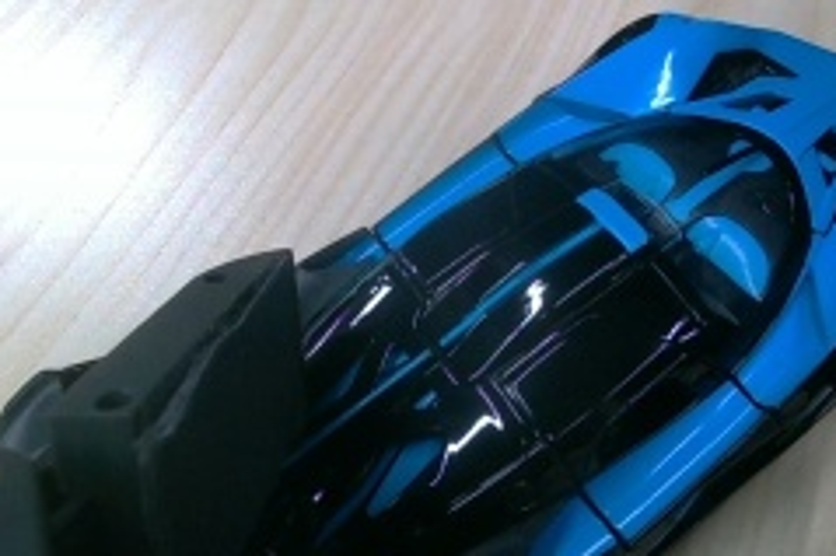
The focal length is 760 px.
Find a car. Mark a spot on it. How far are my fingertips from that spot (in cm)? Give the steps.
Where the fingertips would meet: pixel (582, 299), depth ≈ 11.4 cm
Car: pixel (585, 330), depth ≈ 9.5 cm
Forward = object depth - fingertip depth = 9.5 - 11.4 = -1.9 cm
Right of the fingertips ≈ -0.1 cm
Down from the fingertips ≈ 0.3 cm
Total distance = sqrt(forward^2 + right^2 + down^2) = sqrt((-1.9)^2 + (-0.1)^2 + 0.3^2) = 1.9 cm
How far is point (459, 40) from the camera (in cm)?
17.1
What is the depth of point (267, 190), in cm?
15.8
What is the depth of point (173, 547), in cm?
6.3
